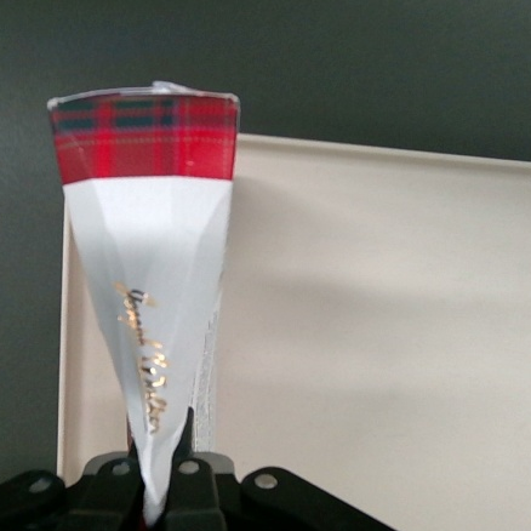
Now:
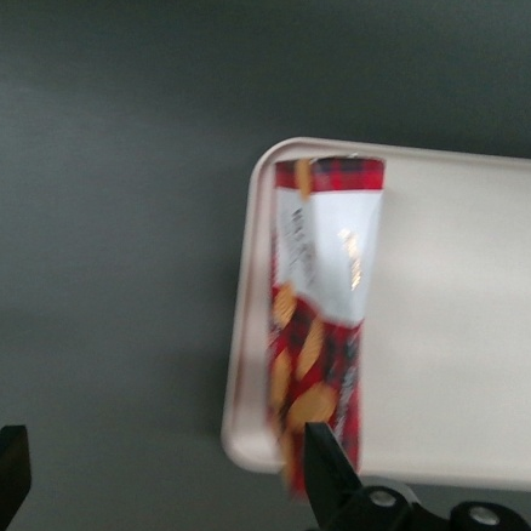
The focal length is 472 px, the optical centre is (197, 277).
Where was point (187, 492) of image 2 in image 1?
out of view
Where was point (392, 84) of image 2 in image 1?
[268, 49]
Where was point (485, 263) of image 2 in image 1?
[413, 299]
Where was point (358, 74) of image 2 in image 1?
[219, 35]
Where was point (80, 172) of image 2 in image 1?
out of view
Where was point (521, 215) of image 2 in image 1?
[456, 231]
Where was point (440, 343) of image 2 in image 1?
[361, 413]
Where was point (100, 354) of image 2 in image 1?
out of view
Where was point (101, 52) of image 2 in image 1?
out of view
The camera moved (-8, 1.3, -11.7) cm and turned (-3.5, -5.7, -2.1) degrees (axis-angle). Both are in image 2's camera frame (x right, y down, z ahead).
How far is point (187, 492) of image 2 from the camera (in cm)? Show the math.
Same point in image 1: out of view, so can't triangulate
Estimated depth: about 41.0 cm
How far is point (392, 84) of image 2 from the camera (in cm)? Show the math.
Same point in image 1: (268, 49)
Lens distortion: small
Corrected for the turn = (268, 49) rotated by (3.5, 5.7, 2.1) degrees = (329, 11)
Disparity in y = 11 - 84 = -73 px
Pixels from centre = 11 - 277 = -266 px
Depth = (focal length * move down - pixels from centre * move ahead) / disparity = (472 * 1.3 - (-266) * (-11.7)) / (-73) = (613.6 - 3112.2) / (-73) = -2498.6 / (-73) = 34.2 cm
